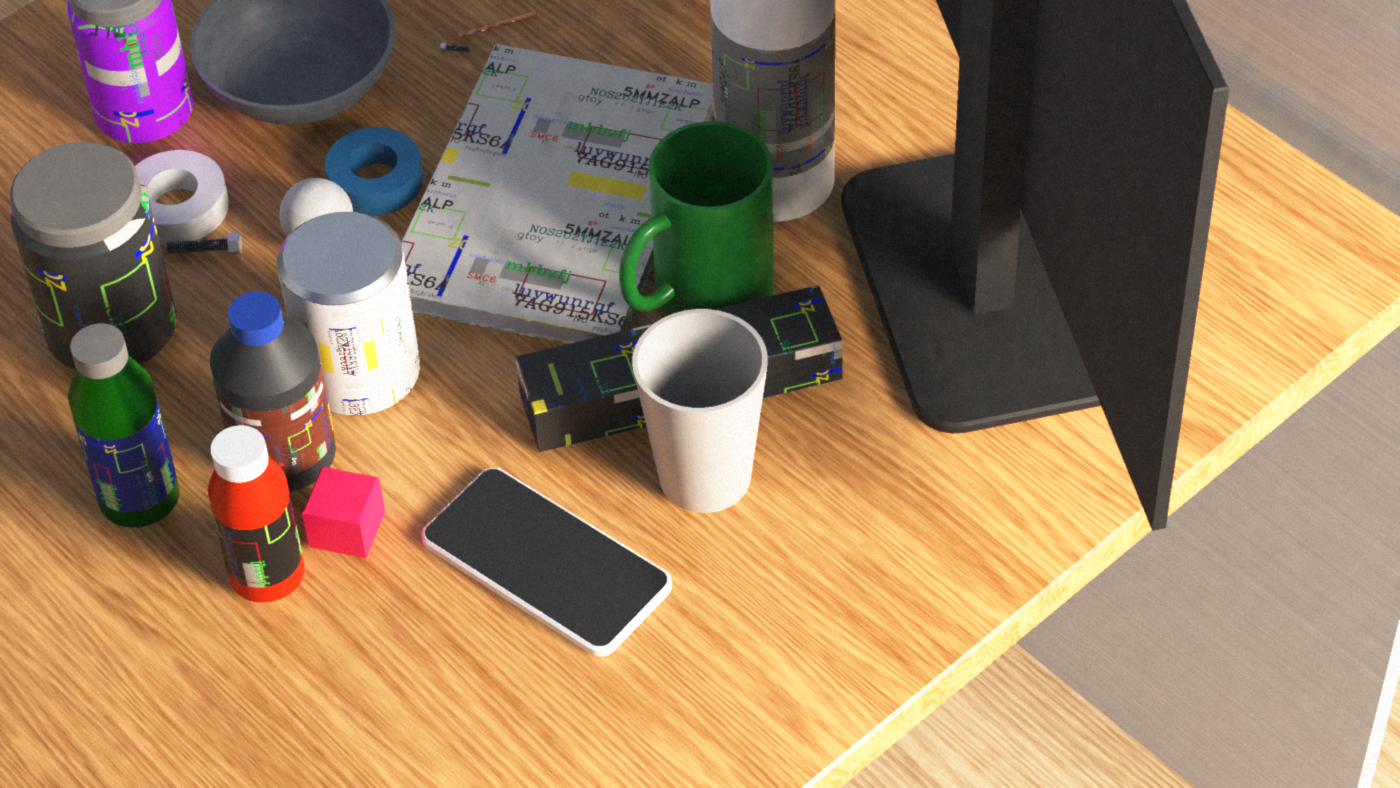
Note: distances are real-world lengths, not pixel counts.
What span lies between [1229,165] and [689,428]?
45.5 cm

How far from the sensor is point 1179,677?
8.308 ft

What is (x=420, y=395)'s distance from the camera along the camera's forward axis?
73.78 inches

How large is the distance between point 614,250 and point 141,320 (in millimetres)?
295

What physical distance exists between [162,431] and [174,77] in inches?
12.14

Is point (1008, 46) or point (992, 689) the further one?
point (992, 689)

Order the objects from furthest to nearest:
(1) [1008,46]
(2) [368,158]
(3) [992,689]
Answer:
1. (3) [992,689]
2. (2) [368,158]
3. (1) [1008,46]

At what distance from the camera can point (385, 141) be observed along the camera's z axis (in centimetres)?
198.7

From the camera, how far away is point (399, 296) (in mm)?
1810

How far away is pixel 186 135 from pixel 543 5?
25.9 centimetres

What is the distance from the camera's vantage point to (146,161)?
198.2 cm

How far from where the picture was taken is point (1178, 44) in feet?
4.781

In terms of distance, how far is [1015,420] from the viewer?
6.044 feet

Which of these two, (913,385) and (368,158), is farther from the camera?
(368,158)

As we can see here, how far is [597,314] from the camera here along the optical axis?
6.205ft

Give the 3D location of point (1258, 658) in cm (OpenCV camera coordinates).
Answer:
(44.0, 20.8, 242.2)

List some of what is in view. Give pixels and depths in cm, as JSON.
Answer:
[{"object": "bottle", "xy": [254, 517], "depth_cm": 171.6}]

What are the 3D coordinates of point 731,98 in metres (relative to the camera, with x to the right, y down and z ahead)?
(0.019, -0.182, 1.889)
